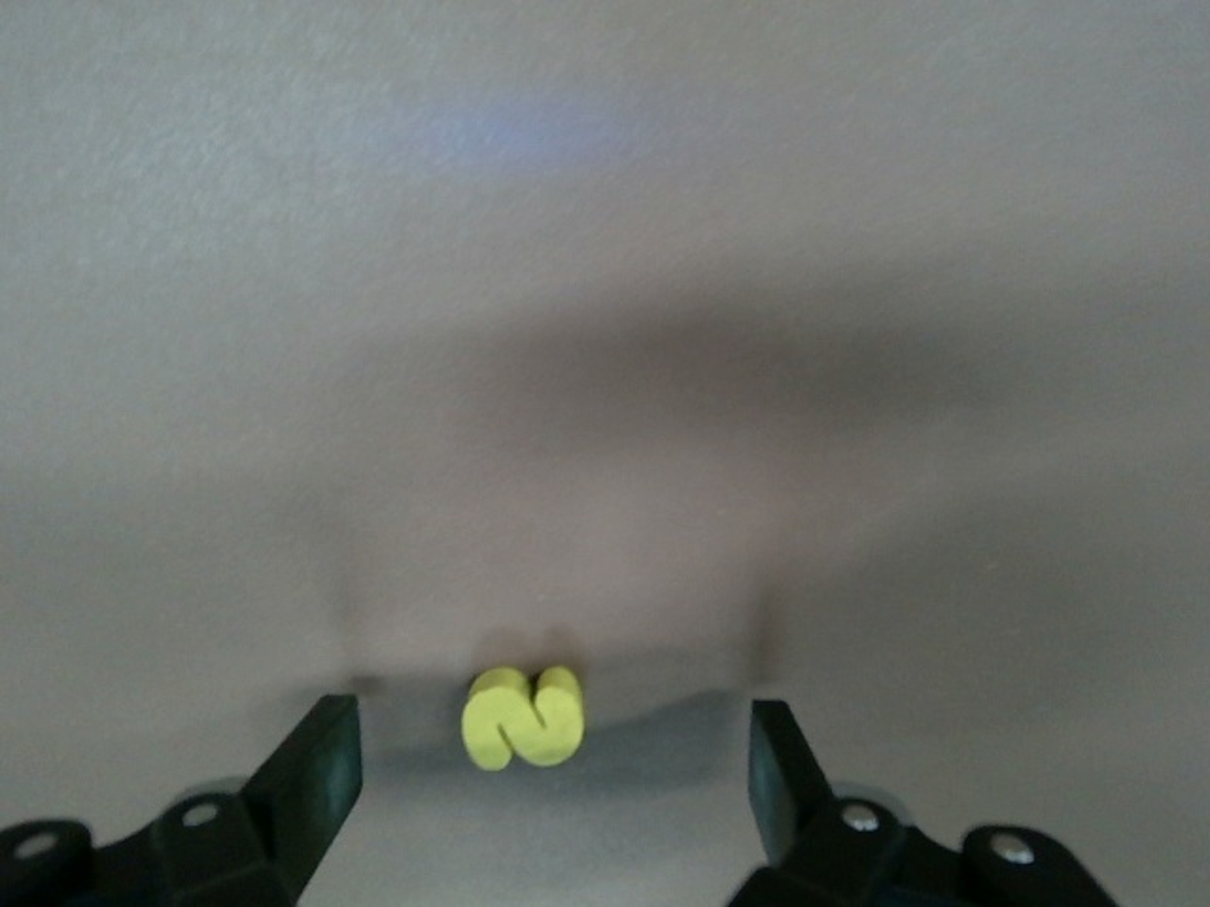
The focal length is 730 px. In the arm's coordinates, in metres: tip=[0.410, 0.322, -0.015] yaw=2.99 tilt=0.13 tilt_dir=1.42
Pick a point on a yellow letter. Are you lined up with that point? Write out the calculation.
Yellow letter: at (501, 722)
Spot straight below the gripper: (561, 722)
Gap right in the image ≈ -0.011 m
Gap up in the image ≈ 0.008 m
Image right, in the arm's axes = (cos(yaw), sin(yaw)) = (cos(2.99), sin(2.99)) = (-0.989, 0.151)
Image up, in the arm's axes = (-sin(yaw), cos(yaw)) = (-0.151, -0.989)
Move = gap right × image right + gap up × image up = -0.011 × (-0.989, 0.151) + 0.008 × (-0.151, -0.989) = (0.010, -0.010) m
Target = tip + move = (0.410, 0.322) + (0.010, -0.010) = (0.420, 0.312) m
Length of the move = √(0.010² + (-0.010)²) = 0.014 m
Lined up (within 0.02 m)? 0.014 < 0.02, so yes
